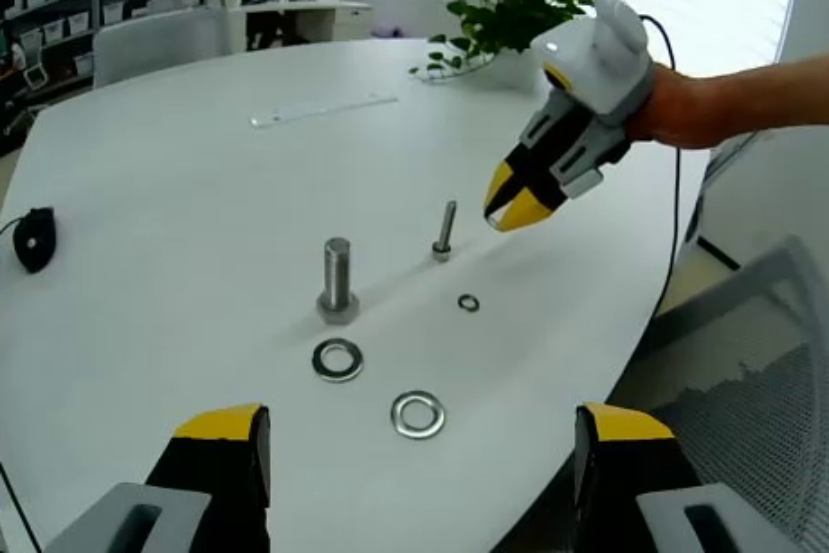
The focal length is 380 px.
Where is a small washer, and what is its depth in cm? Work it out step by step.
Location: (327, 344)
Edge pixels: (312, 360), (363, 360)
Span in the image = 363 − 312 = 51 px
Physical span ≈ 3.6 cm
Distance = focal length × physical span ÷ span in the image = 380 × 3.6 ÷ 51 = 26.8 cm
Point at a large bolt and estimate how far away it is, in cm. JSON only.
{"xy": [339, 307], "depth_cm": 28.4}
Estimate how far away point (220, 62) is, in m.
0.87
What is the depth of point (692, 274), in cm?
170.5
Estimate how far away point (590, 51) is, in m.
0.21
